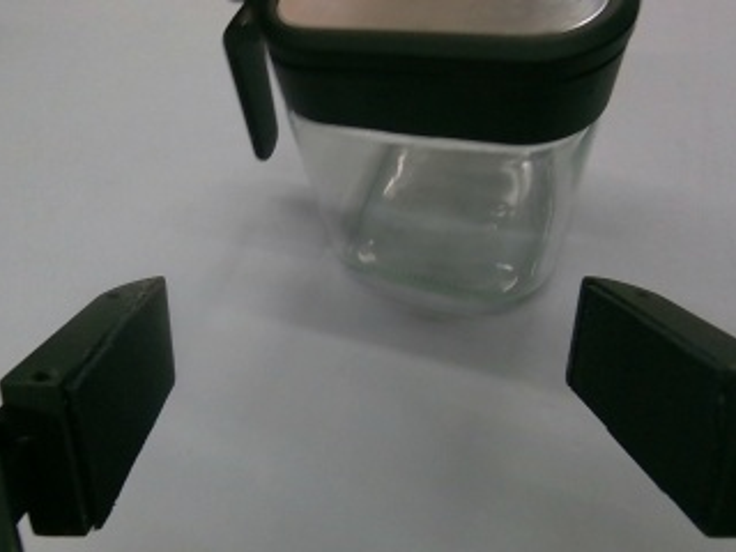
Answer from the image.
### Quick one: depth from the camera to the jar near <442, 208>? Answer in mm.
183 millimeters

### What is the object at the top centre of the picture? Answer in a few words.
A clear jar with a dark lid

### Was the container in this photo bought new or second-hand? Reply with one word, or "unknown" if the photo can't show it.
Unknown

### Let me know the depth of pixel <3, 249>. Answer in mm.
203 millimeters

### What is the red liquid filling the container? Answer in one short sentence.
There is no red liquid, as the container looks empty.

